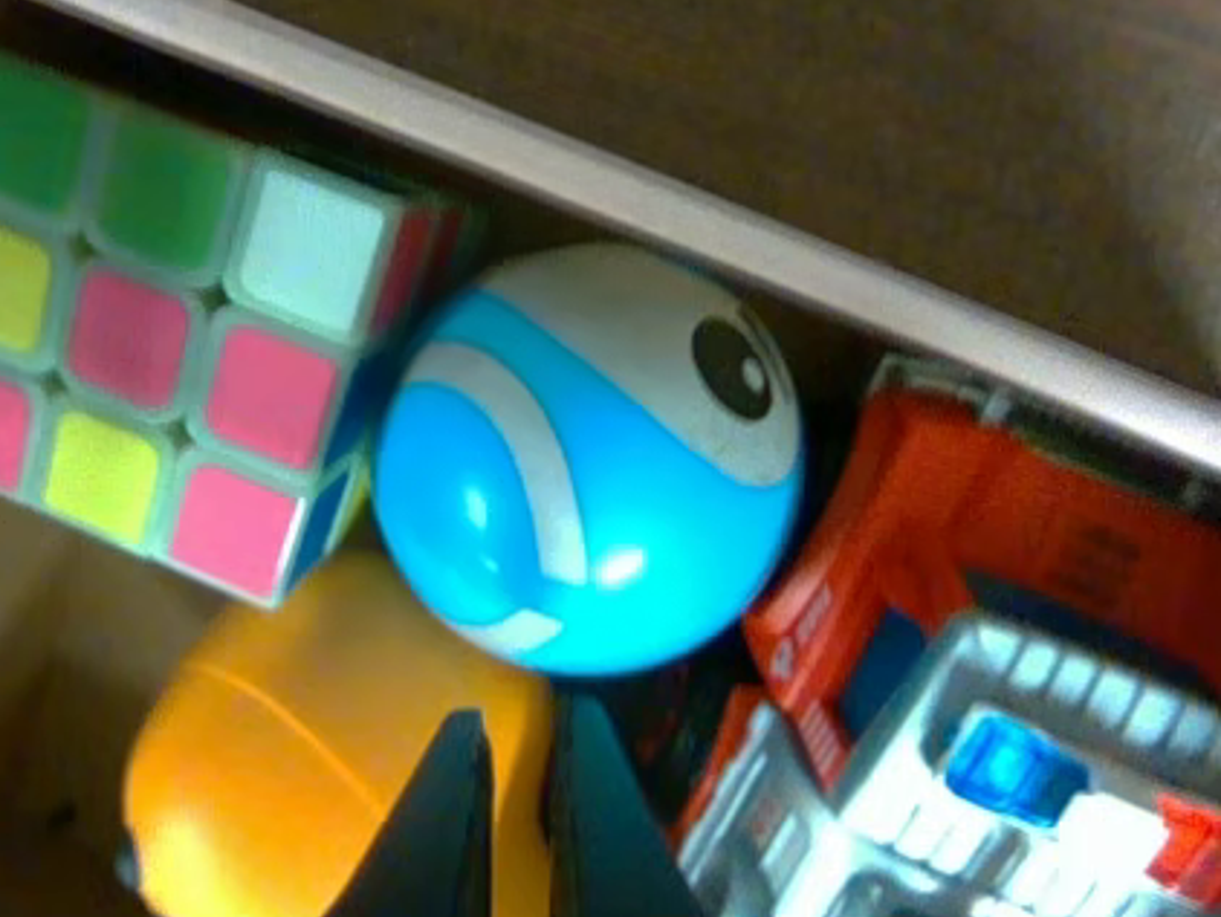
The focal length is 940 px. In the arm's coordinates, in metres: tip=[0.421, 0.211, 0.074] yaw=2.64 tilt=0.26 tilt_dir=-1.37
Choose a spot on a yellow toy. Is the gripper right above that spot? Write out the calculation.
Yellow toy: pixel (319, 687)
Where the gripper would land: (517, 677)
Gap right in the picture: about -0.027 m
Gap up in the picture: about -0.008 m
Picture right, in the arm's axes = (cos(yaw), sin(yaw)) = (cos(2.64), sin(2.64)) = (-0.877, 0.481)
Picture up, in the arm's axes = (-sin(yaw), cos(yaw)) = (-0.481, -0.877)
Move = gap right * picture right + gap up * picture up = -0.027 * (-0.877, 0.481) + (-0.008) * (-0.481, -0.877) = (0.028, -0.006) m
Target = tip + move = (0.421, 0.211) + (0.028, -0.006) = (0.449, 0.205) m
Distance to move = sqrt(0.028^2 + (-0.006)^2) = 0.029 m
Lined up (within 0.02 m)? 0.029 >= 0.02, so no
